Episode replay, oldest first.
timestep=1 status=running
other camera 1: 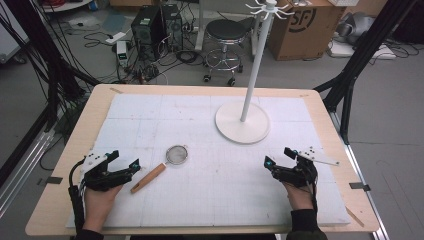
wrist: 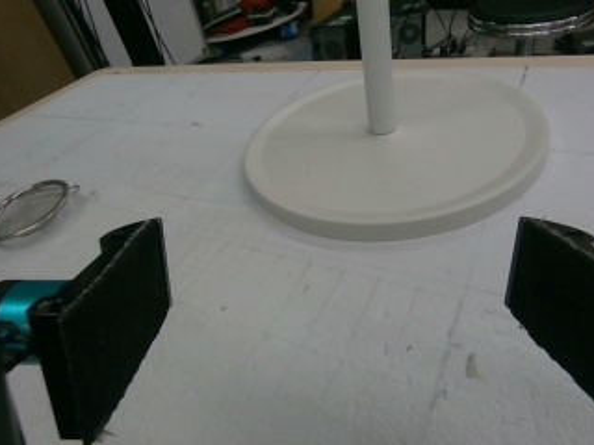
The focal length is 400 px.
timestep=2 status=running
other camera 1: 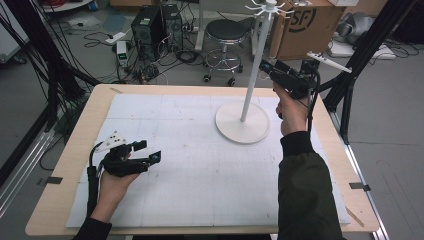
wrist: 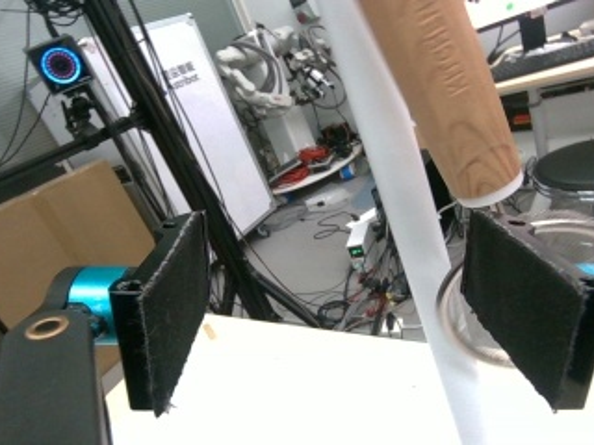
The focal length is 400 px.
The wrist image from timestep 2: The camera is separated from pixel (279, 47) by 292 centimetres.
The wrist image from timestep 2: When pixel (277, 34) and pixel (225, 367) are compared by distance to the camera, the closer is pixel (225, 367).
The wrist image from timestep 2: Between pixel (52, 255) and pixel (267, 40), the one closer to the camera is pixel (52, 255).
